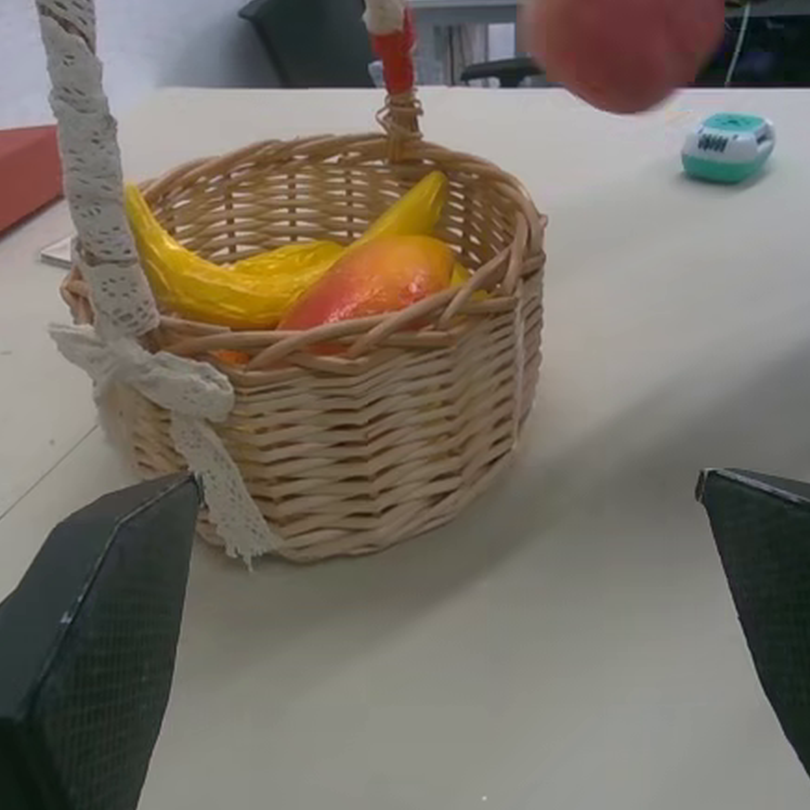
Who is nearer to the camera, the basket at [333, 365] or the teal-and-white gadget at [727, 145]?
The basket.
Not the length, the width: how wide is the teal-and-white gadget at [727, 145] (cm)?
Around 6.0 cm.
